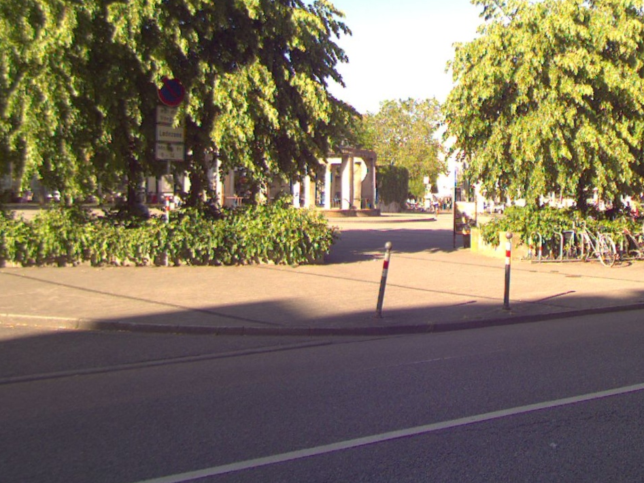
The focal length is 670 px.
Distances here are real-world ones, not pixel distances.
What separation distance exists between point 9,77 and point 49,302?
5962mm

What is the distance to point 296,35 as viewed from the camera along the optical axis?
1362 cm

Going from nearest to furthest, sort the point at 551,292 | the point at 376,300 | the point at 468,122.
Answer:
the point at 376,300 < the point at 551,292 < the point at 468,122

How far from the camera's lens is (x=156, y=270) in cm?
1277

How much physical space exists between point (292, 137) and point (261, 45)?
191 cm

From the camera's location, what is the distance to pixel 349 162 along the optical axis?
3496 centimetres

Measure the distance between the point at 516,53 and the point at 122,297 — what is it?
1100 centimetres

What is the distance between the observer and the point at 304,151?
50.1 feet

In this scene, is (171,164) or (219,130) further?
(171,164)

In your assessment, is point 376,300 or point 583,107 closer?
point 376,300

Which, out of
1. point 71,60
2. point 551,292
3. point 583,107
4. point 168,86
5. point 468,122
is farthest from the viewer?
point 468,122

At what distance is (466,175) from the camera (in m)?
17.1

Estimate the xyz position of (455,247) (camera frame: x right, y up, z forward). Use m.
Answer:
(3.51, -0.16, 17.24)

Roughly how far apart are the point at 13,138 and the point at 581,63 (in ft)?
39.1

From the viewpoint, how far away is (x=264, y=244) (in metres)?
14.2

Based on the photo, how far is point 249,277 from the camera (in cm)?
1193

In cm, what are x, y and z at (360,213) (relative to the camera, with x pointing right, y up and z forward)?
(193, 133, 3270)

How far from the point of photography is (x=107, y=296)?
9917 mm

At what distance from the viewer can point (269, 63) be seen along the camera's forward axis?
14.4m

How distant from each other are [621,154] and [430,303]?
323 inches

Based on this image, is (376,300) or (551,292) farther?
(551,292)

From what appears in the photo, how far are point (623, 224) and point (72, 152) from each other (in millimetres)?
12334

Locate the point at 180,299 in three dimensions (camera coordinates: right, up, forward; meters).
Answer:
(-1.92, -0.76, 9.79)
